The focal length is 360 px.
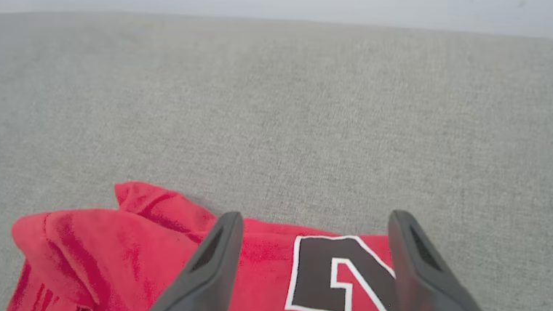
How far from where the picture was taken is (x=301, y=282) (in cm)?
16.7

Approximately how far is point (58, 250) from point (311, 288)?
12.0cm

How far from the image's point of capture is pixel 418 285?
78 mm

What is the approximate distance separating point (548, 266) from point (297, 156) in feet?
0.572

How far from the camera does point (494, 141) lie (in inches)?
10.04

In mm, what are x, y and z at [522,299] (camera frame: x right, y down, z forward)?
(137, 81, 187)

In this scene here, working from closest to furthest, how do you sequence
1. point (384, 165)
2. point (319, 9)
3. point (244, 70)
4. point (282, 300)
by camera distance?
point (282, 300)
point (384, 165)
point (244, 70)
point (319, 9)

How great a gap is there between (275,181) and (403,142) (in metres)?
0.100

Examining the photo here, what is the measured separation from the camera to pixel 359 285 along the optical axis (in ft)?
0.531

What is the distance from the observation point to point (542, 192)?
224mm

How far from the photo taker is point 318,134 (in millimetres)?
281

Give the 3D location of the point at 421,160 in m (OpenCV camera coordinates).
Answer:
(0.105, 0.004, 0.252)

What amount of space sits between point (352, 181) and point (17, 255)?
9.61 inches

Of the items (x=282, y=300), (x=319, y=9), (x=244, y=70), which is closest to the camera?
(x=282, y=300)

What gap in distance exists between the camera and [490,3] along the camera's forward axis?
1.565ft

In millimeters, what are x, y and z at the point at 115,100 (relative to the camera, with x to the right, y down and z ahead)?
(-150, -51, 351)

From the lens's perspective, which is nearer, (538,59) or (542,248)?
(542,248)

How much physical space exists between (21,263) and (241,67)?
0.770 feet

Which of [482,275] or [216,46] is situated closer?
[482,275]

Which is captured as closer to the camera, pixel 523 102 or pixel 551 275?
pixel 551 275

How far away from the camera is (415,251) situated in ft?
0.281

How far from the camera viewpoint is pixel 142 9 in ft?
2.231

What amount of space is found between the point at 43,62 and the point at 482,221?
0.470m
